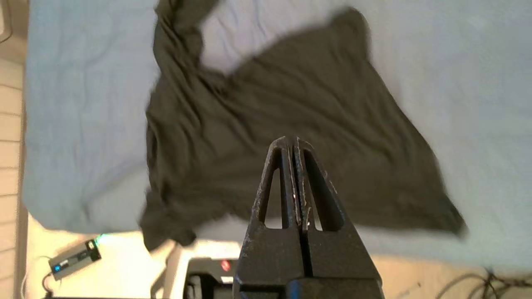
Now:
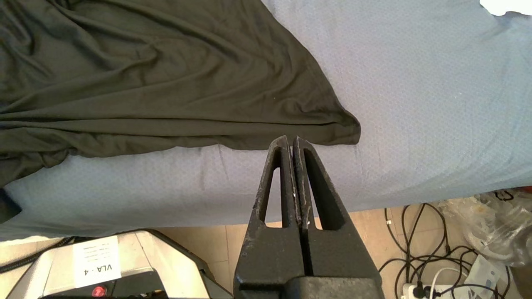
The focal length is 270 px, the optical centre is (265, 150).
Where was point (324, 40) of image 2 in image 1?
[447, 134]
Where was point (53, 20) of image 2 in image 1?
[214, 108]
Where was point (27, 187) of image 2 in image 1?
[203, 233]
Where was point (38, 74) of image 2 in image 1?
[206, 151]
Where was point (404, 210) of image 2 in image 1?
hidden
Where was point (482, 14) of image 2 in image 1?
out of view
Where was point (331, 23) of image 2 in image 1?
[459, 115]
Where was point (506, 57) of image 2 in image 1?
out of view
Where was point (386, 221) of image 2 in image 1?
hidden
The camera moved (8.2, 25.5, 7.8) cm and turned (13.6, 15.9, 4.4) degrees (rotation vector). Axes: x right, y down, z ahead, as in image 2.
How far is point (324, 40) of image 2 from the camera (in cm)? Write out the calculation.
Same point in image 1: (447, 134)
Lens distortion: small
With the camera's turn undone = (447, 134) rotated by (-13.6, -15.9, -4.4) degrees = (355, 187)
Parallax in y = 187 - 40 = 147 px
Pixels from centre = 187 - 150 = 37 px
Depth = (focal length × move down - pixels from centre × move ahead) / parallax = (270 × 25.5 - 37 × 7.8) / 147 = (6885 - 288.6) / 147 = 6596.4 / 147 = 44.9 cm
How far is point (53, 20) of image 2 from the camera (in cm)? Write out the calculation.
Same point in image 1: (214, 108)
Lens distortion: small
With the camera's turn undone = (214, 108) rotated by (-13.6, -15.9, -4.4) degrees = (129, 179)
Parallax in y = 179 - 20 = 159 px
Pixels from centre = 179 - 150 = 29 px
Depth = (focal length × move down - pixels from centre × move ahead) / parallax = (270 × 25.5 - 29 × 7.8) / 159 = (6885 - 226.2) / 159 = 6658.8 / 159 = 41.9 cm
